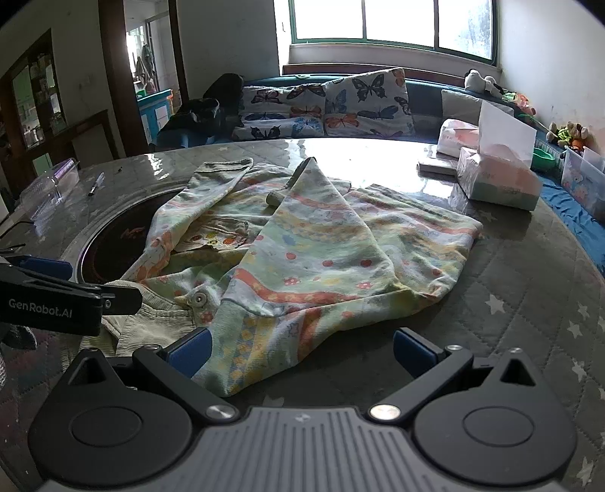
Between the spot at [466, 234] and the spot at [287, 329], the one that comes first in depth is the spot at [287, 329].
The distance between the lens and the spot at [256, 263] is 22 cm.
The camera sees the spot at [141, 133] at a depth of 229 cm.
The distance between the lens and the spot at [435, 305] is 21 cm.
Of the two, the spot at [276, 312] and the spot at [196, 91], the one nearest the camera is the spot at [276, 312].
